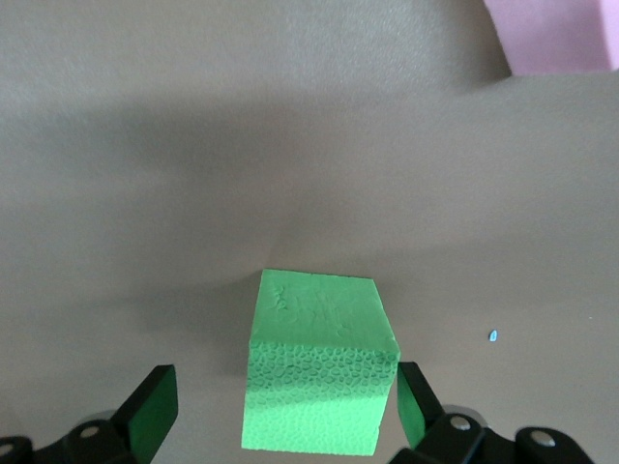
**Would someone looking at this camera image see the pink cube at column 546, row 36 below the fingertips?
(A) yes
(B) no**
(B)

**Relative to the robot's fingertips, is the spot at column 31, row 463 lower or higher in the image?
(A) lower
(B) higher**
(A)

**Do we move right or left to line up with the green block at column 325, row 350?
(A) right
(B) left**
(A)

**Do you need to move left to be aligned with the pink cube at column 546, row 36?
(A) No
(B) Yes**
(A)

